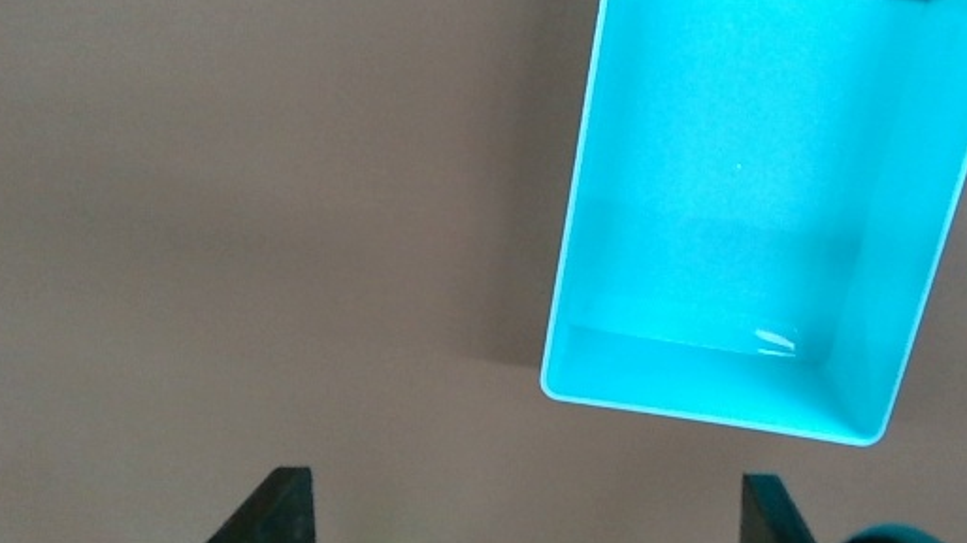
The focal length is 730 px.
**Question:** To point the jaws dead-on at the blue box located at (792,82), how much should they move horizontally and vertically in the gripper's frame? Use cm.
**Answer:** Right by 17.0 cm / up by 11.8 cm

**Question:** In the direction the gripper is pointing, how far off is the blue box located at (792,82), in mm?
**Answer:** About 388 mm

